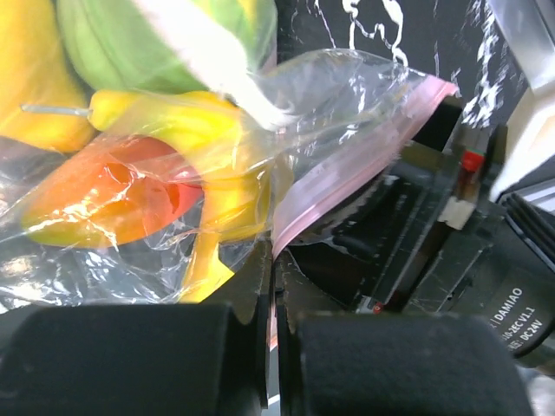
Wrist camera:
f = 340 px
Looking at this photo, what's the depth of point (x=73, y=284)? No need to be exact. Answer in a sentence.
Looking through the camera, point (x=73, y=284) is about 22 cm away.
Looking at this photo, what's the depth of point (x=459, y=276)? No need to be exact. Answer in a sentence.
Looking through the camera, point (x=459, y=276) is about 11 cm away.
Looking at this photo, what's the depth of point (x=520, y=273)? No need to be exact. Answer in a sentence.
Looking through the camera, point (x=520, y=273) is about 11 cm away.
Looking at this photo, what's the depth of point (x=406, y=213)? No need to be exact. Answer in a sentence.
Looking through the camera, point (x=406, y=213) is about 9 cm away.
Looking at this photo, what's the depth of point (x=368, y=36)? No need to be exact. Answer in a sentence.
Looking through the camera, point (x=368, y=36) is about 28 cm away.
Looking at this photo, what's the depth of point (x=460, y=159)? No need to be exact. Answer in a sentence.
Looking through the camera, point (x=460, y=159) is about 10 cm away.
